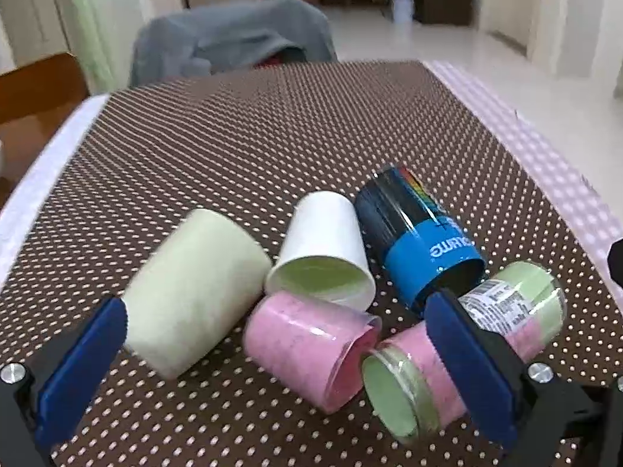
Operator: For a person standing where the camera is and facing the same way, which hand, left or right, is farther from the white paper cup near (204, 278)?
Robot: Right
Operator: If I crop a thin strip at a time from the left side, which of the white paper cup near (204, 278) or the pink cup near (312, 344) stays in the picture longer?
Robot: The pink cup
